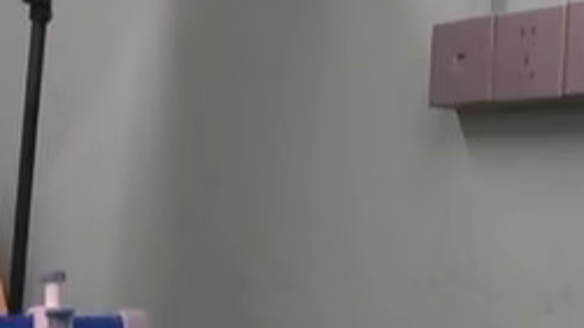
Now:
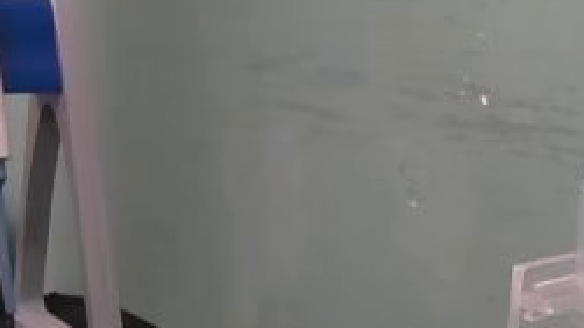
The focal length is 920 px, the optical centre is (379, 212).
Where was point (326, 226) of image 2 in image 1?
out of view
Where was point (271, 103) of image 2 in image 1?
out of view
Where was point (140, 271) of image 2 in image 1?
out of view
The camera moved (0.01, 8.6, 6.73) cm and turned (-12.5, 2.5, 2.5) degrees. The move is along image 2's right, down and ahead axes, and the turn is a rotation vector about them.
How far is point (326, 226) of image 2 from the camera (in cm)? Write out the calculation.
In image 1: out of view, so can't triangulate
Depth by eye ≈ 102.6 cm
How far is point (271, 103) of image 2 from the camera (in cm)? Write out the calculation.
In image 1: out of view, so can't triangulate
Depth by eye ≈ 107.0 cm
